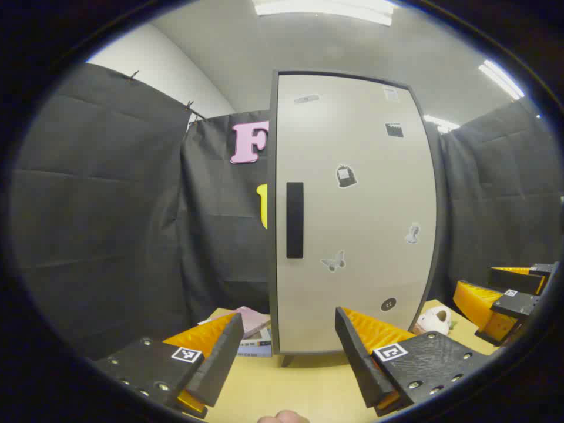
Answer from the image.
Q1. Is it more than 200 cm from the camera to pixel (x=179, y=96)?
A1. no

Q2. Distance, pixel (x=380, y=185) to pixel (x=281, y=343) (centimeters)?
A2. approx. 47.6 cm

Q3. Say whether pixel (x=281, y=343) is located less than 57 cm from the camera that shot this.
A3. yes

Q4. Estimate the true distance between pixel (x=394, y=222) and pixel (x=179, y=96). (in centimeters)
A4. approx. 181.1 cm

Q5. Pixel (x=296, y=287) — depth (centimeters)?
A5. approx. 35.6 cm

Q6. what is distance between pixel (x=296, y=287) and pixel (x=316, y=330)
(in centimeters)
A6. approx. 14.4 cm

